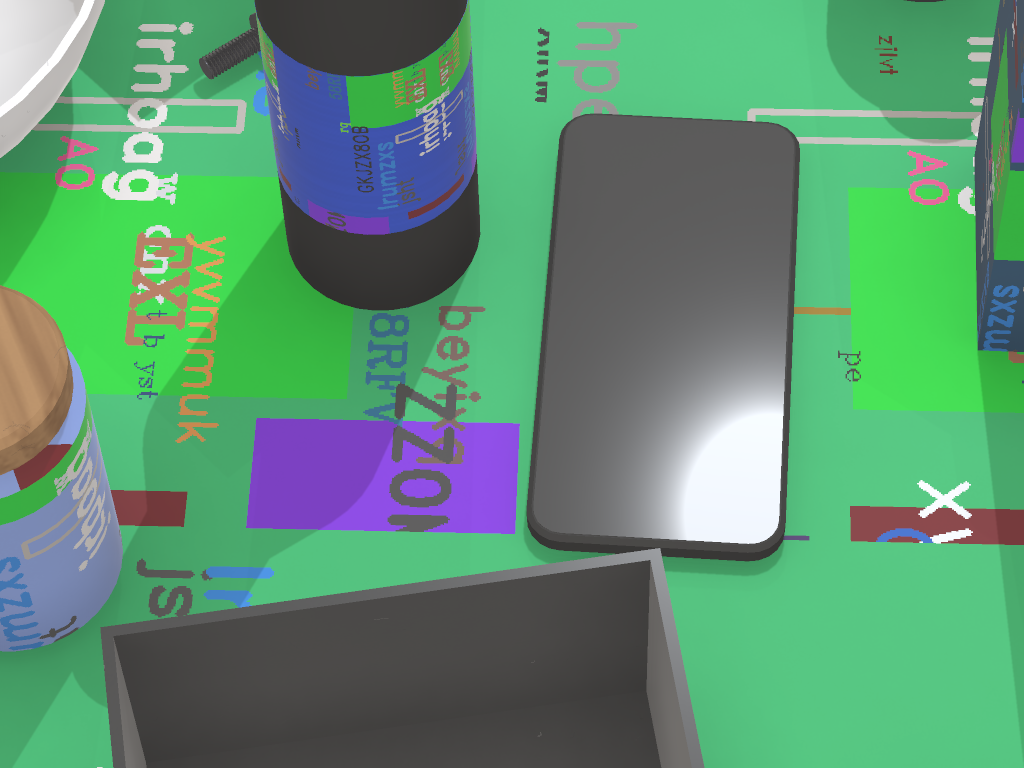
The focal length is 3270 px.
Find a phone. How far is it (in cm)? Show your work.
Pixel: (667, 339)
Edge pixels: (542, 330), (792, 343)
Size in the image = √((792 − 542)² + (343 − 330)²) = 250 px
Actual size ≈ 7.5 cm
Distance = focal length × actual size / size in the image = 3270 × 7.5 / 250 = 98.1 cm
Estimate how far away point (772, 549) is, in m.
0.942
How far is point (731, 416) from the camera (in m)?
0.962
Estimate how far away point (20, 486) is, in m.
0.861
